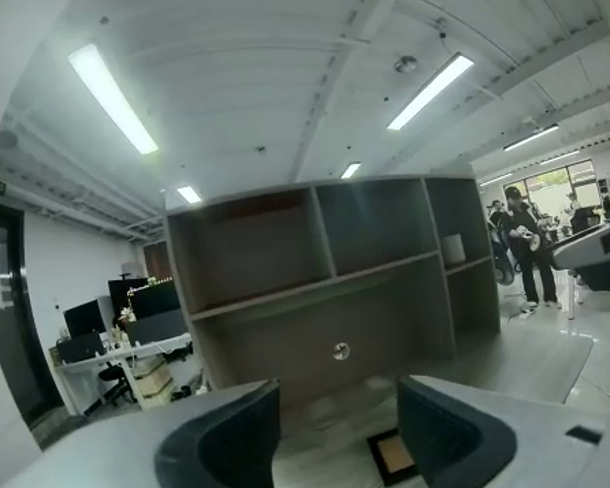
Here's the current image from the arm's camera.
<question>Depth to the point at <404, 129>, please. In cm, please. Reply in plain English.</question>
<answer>The estimated depth of the point at <404, 129> from the camera is 287.9 centimetres.</answer>
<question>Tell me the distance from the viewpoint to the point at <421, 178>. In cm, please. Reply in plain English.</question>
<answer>From the viewpoint of this photo, the point at <421, 178> is 50.3 centimetres away.</answer>
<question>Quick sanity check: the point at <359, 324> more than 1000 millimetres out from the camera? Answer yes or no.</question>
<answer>No</answer>
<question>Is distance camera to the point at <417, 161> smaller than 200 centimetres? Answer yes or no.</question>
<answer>No</answer>
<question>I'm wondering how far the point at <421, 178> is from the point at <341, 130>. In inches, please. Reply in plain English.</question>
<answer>The 3D distance between the point at <341, 130> and the point at <421, 178> comes to 107.1 inches.</answer>
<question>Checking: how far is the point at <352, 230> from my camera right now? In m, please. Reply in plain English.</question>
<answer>In this image, the depth of the point at <352, 230> is roughly 0.594 metres.</answer>
